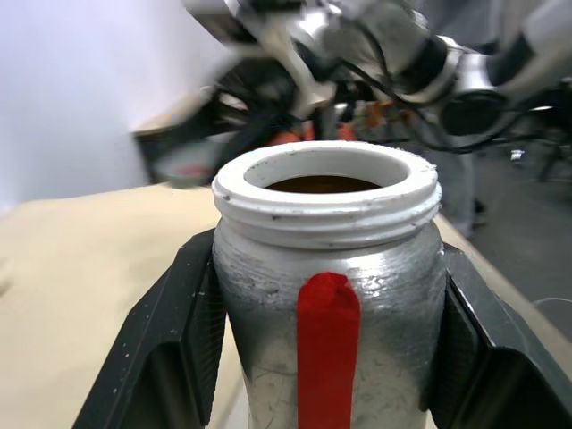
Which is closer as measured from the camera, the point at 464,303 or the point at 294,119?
the point at 464,303

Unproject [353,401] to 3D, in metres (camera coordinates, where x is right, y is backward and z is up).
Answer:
(0.012, -0.066, -0.035)

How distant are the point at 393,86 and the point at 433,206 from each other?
28.0 cm

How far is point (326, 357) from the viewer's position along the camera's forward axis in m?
0.061

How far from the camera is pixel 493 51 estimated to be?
0.323 metres

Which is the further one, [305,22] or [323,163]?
[305,22]

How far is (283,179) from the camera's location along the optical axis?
0.274 ft

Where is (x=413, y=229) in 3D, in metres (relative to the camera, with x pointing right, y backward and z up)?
(0.022, -0.060, -0.003)

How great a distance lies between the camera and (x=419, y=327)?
0.205 feet

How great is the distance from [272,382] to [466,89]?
13.02 inches

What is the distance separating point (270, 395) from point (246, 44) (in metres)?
0.200

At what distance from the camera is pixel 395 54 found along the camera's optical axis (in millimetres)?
283

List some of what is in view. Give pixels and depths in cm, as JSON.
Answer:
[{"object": "jar", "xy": [325, 295], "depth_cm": 5.7}]

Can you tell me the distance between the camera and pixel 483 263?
39.5cm

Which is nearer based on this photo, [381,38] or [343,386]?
[343,386]

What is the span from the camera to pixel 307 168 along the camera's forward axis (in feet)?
0.278

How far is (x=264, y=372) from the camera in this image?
0.069m

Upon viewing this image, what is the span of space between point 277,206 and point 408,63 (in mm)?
284
